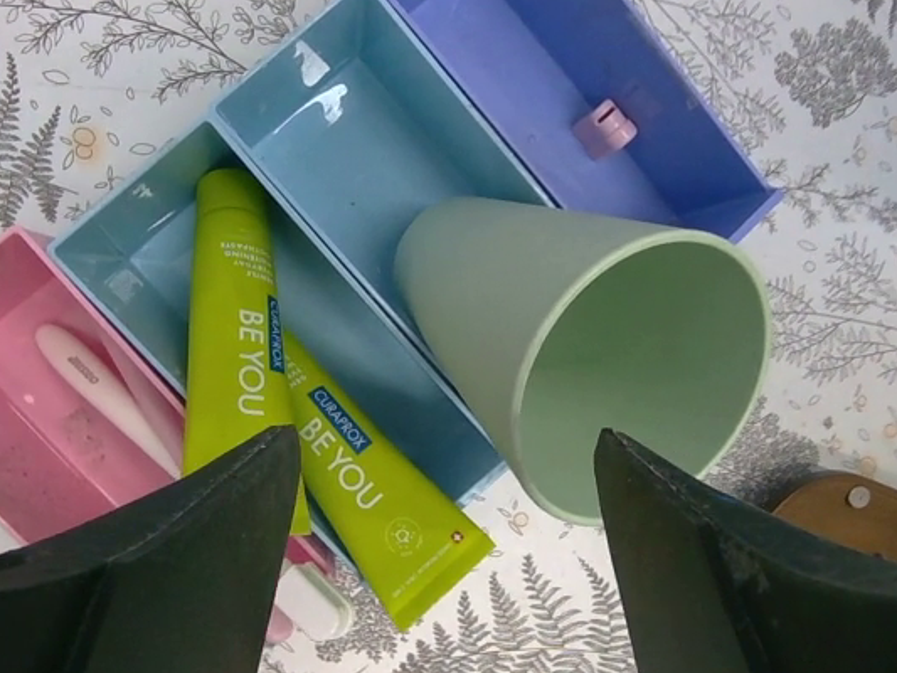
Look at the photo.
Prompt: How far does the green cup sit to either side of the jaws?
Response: right: 4 cm

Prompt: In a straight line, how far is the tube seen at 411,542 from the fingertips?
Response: approx. 10 cm

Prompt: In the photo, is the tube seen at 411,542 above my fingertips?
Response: no

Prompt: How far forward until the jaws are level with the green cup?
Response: approx. 8 cm

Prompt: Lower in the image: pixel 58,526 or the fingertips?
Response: pixel 58,526

